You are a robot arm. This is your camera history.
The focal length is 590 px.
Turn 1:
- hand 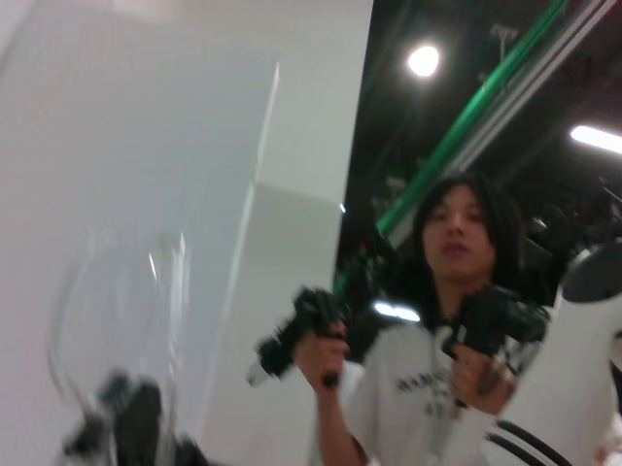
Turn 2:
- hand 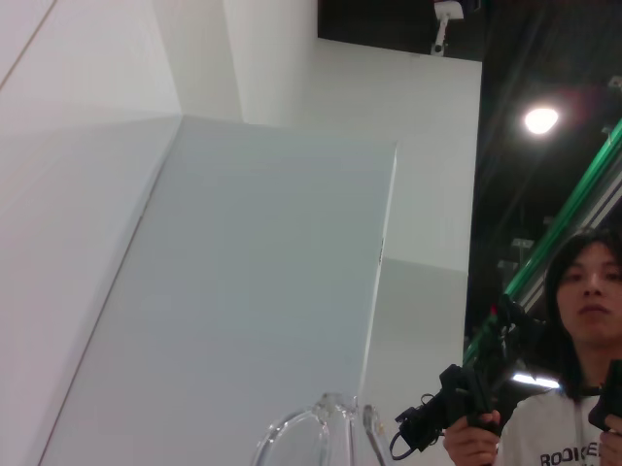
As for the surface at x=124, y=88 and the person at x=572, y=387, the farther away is the person at x=572, y=387.
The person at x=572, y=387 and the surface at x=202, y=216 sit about 0.7 m from each other.
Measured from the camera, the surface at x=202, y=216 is 1.0 m away.
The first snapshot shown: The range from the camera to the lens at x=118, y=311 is 0.8 m.
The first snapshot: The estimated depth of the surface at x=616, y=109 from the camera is 3.4 m.
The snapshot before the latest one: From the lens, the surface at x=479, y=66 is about 3.8 m away.
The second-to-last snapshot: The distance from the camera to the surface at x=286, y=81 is 2.4 m.
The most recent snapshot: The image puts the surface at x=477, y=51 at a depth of 2.7 m.
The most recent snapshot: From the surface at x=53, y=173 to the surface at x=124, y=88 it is 0.2 m.
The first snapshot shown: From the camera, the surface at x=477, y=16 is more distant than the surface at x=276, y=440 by 1.8 m.
